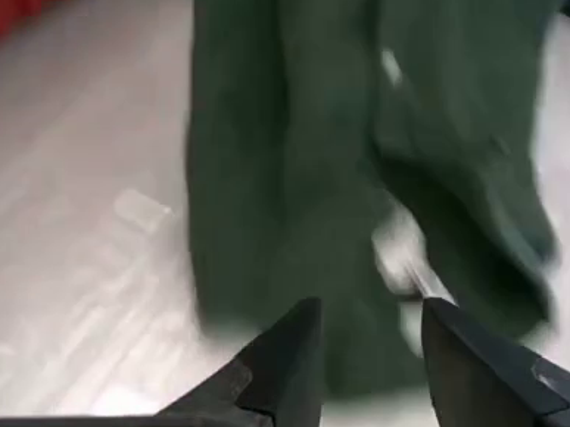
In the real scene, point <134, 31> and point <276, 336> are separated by 38.4 cm, point to point.
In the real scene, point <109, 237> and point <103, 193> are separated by 3.3 cm, point to point.
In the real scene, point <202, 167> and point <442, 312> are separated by 26.2 cm, point to point.
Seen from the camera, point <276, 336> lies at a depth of 8.3 cm.
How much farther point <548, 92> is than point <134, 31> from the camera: 6.9 cm.
